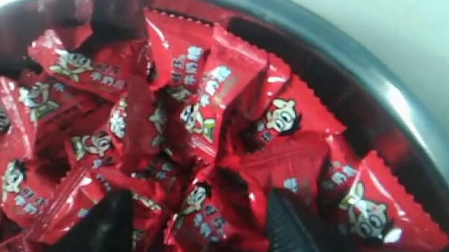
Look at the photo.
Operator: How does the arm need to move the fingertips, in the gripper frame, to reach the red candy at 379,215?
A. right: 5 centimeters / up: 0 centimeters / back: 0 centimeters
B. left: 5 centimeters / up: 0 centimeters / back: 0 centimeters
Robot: A.
